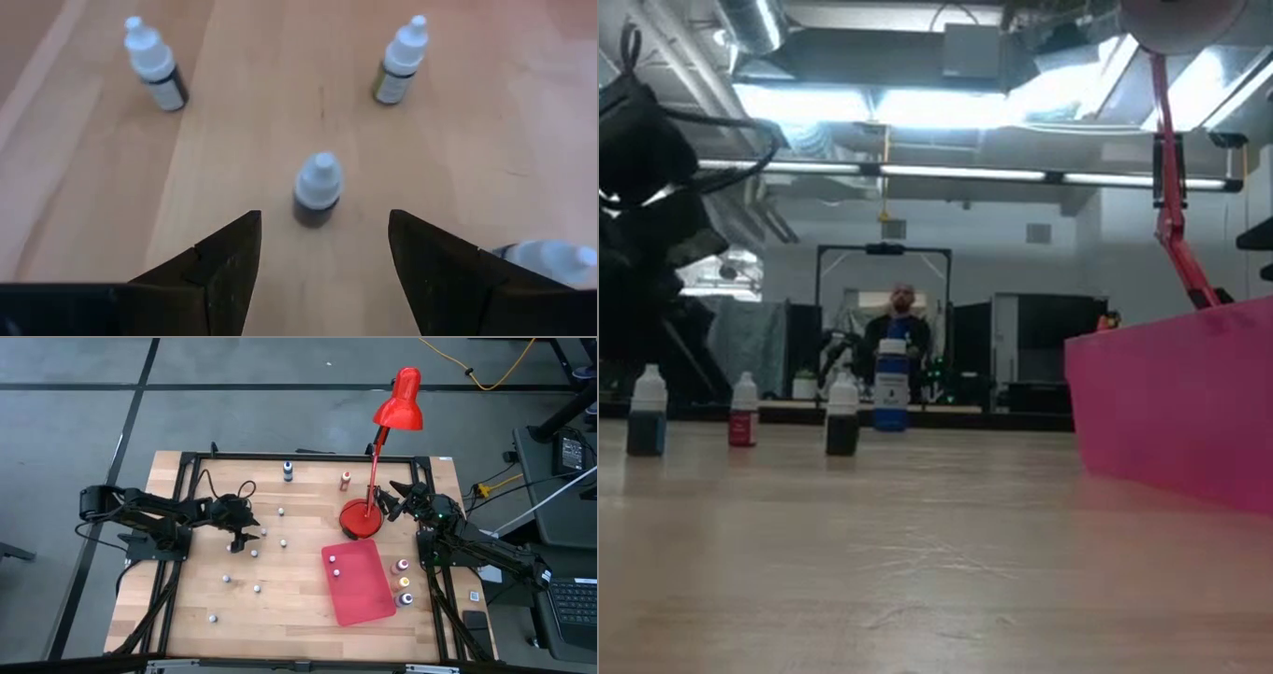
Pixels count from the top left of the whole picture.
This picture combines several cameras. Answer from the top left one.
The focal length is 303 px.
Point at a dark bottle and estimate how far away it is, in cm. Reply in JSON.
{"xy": [317, 185], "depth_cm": 10.7}
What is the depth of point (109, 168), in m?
0.147
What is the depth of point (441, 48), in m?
0.193
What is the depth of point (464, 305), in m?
0.065
